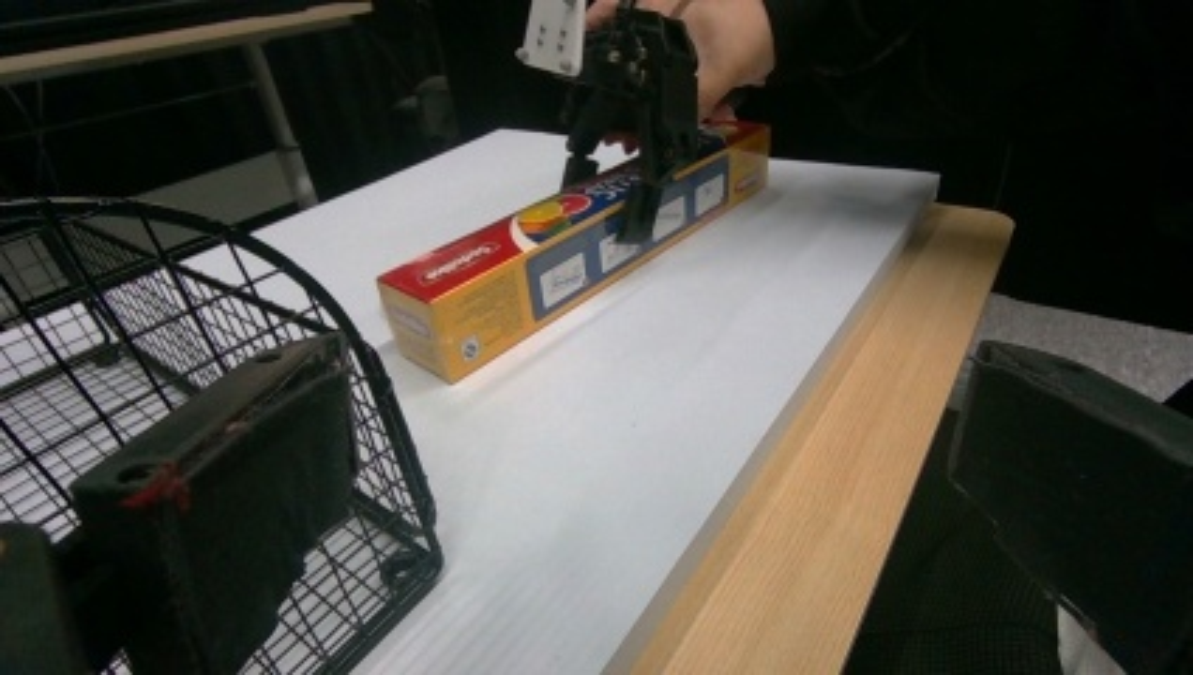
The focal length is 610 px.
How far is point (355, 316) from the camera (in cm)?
40.9
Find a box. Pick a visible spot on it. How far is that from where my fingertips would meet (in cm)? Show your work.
Where the fingertips would meet: at (648, 378), depth ≈ 11.4 cm
Box: at (502, 279), depth ≈ 33.4 cm
Forward = object depth − fingertip depth = 33.4 − 11.4 = 22.0 cm
Right of the fingertips ≈ -6.1 cm
Down from the fingertips ≈ -3.9 cm
Straight-line distance = √(forward² + right² + down²) = √(22.0² + (-6.1)² + (-3.9)²) = 23.2 cm
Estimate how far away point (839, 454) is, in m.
0.29
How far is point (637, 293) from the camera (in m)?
0.40
